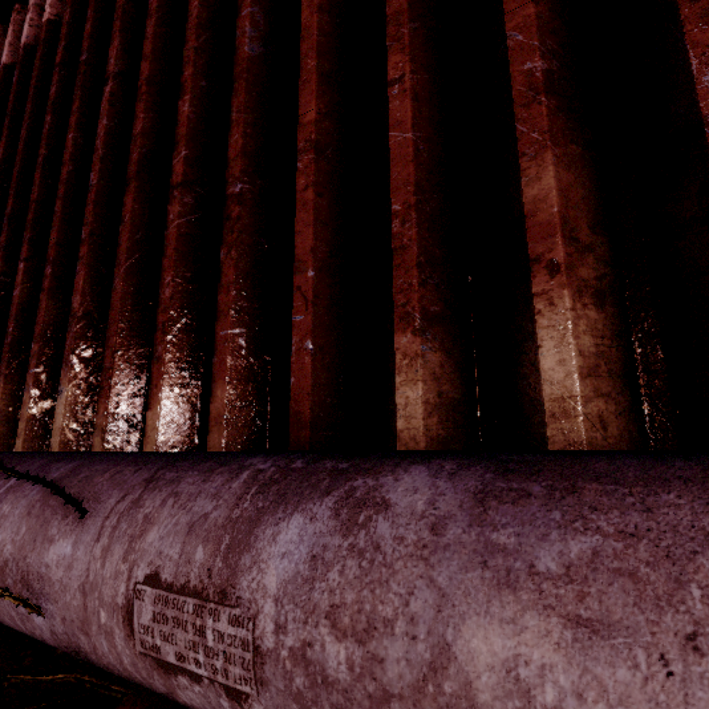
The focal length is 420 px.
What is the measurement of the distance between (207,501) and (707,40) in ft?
6.36

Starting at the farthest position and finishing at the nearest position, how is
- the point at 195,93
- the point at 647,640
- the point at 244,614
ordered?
the point at 195,93
the point at 244,614
the point at 647,640

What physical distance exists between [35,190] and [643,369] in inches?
183

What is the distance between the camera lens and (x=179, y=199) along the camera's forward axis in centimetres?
255

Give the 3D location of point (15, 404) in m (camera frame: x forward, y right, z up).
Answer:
(3.32, -2.66, -0.39)

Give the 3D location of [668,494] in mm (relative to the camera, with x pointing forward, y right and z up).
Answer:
(660, 486, -217)

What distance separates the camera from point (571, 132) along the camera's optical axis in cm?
148

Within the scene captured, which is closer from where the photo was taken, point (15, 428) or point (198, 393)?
point (198, 393)

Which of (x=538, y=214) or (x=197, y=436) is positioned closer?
(x=538, y=214)

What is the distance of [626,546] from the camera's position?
62 cm

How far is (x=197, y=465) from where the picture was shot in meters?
1.27

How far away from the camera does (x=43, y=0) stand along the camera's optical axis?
4830mm

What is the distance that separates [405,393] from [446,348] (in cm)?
23

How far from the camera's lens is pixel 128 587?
3.44 ft

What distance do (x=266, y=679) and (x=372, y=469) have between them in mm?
443

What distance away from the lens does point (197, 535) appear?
1008mm

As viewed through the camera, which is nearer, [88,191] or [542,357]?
[542,357]

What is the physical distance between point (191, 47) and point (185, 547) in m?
3.14

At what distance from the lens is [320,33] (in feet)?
7.18

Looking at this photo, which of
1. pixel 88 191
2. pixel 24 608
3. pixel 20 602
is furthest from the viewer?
pixel 88 191

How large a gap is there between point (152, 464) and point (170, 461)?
0.07m

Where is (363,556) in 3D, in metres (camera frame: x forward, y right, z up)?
(0.79, 0.02, -0.37)

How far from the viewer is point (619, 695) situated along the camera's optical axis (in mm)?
539
